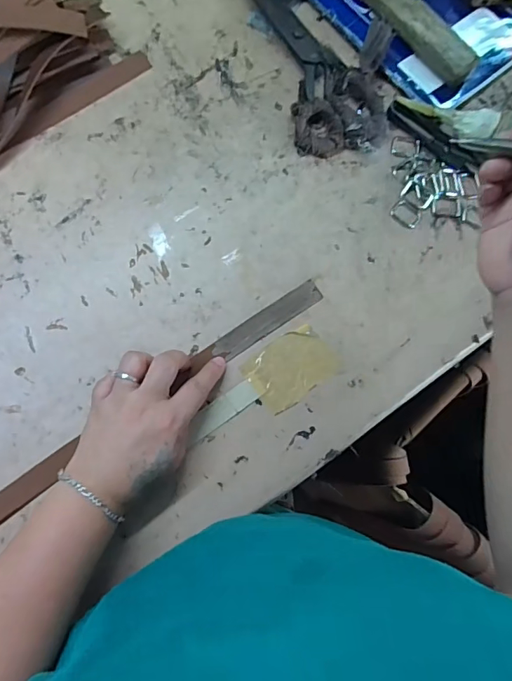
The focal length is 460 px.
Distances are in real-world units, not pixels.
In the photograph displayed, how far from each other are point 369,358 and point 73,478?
0.824 ft

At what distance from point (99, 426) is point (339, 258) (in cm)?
24.6

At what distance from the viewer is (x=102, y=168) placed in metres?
0.406

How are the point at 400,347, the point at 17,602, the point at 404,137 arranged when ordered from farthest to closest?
the point at 404,137 → the point at 400,347 → the point at 17,602

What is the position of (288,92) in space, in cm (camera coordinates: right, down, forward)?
(2.9, -23.3, 44.2)

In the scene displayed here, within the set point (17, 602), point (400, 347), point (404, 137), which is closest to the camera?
point (17, 602)

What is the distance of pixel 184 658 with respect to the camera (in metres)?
0.196

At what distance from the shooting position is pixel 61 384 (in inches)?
14.28

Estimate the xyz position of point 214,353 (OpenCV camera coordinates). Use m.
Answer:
(-0.036, 0.011, 0.380)

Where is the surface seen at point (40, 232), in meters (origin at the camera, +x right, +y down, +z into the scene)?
(-0.190, -0.094, 0.388)

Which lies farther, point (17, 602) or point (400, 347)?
point (400, 347)

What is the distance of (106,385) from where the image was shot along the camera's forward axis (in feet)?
1.110

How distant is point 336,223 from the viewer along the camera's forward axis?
420 millimetres

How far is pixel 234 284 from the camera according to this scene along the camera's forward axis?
39.8cm

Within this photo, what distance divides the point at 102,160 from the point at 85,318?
5.84 inches

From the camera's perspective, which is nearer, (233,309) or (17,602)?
(17,602)

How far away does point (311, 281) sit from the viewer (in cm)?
40.3

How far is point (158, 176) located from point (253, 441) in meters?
0.249

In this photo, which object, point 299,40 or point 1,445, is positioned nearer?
point 1,445

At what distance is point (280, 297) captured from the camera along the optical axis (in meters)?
0.398

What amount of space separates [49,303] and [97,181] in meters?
0.119

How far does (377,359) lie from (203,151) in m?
0.242

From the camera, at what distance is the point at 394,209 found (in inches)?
16.88
